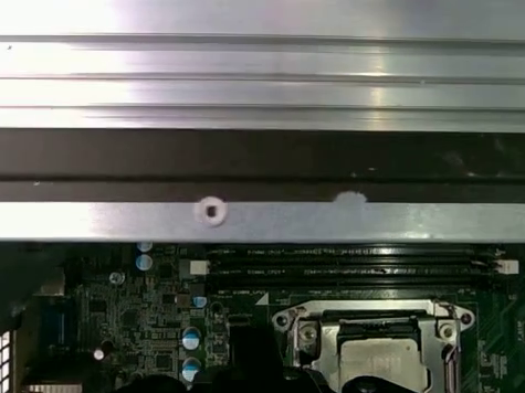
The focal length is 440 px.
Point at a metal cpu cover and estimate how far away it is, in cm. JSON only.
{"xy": [400, 341], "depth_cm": 21.1}
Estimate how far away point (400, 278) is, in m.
0.219
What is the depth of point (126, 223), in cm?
7.1
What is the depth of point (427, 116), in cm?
26.0
